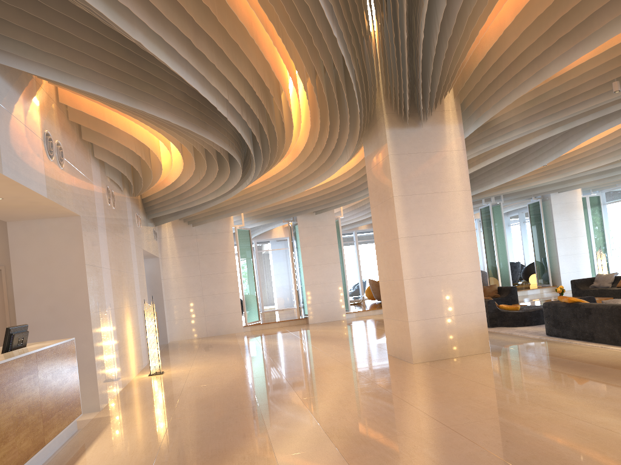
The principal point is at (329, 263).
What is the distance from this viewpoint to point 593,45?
5.72m

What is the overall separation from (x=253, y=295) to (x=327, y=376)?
34.6ft

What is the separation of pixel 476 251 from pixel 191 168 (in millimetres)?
6046

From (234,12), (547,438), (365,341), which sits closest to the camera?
(547,438)

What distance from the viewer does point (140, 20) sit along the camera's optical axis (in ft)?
14.7

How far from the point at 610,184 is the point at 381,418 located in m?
17.7

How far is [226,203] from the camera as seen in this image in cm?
1500

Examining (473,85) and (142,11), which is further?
(473,85)

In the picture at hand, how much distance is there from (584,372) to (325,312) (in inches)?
462

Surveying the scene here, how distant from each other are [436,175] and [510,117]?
215cm

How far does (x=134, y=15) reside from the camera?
438cm

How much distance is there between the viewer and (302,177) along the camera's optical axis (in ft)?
39.4

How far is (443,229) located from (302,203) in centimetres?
866

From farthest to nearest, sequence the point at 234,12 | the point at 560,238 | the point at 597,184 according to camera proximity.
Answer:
the point at 560,238 → the point at 597,184 → the point at 234,12

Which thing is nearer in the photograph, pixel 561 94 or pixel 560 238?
pixel 561 94

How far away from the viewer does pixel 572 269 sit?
19284mm

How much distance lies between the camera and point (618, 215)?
64.9 feet

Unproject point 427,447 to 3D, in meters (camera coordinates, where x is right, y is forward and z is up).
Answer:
(0.77, 4.20, -1.44)

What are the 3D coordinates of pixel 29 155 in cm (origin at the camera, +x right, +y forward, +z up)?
(-298, 535, 107)

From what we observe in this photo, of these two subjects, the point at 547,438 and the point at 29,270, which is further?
the point at 29,270

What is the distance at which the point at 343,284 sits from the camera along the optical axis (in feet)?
60.0

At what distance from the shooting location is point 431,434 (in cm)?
451

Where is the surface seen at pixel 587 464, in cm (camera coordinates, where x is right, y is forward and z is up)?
(169, 351, -131)
